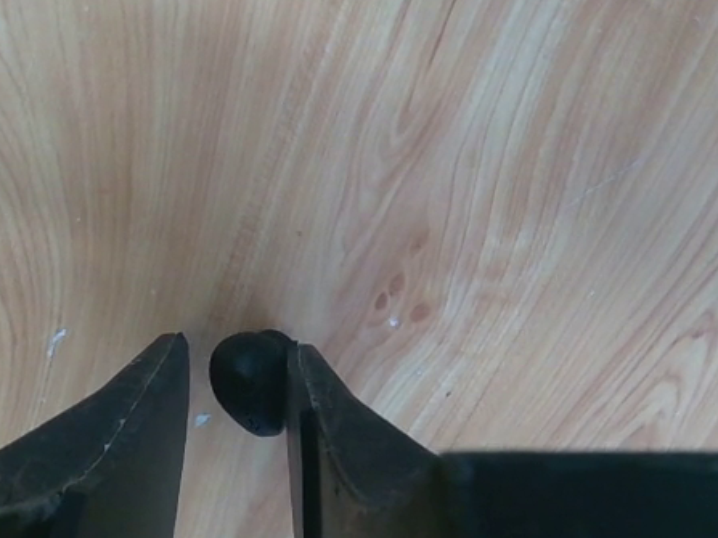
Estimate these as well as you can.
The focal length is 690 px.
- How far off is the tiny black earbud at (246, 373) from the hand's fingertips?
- 0.005 m.
